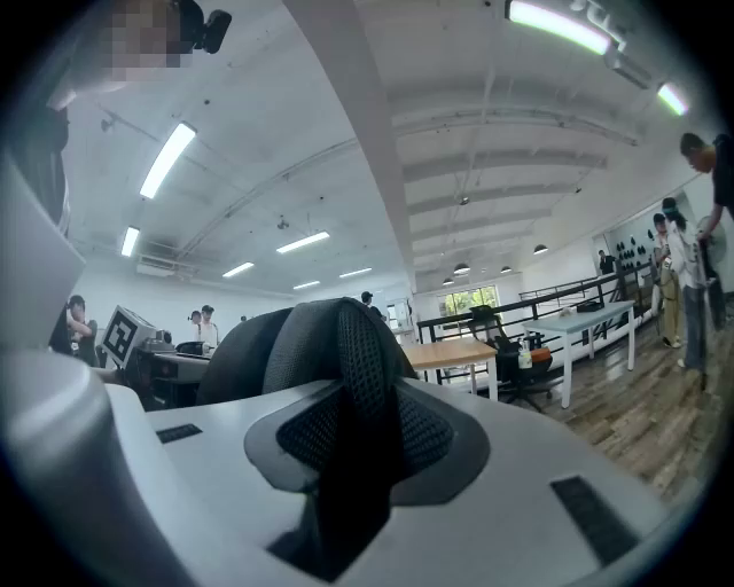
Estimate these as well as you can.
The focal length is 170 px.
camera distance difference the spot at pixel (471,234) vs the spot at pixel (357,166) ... 3.1 metres
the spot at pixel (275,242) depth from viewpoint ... 4.5 metres
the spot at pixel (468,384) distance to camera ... 1.9 metres
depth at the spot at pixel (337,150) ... 2.0 metres
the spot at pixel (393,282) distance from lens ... 6.8 metres
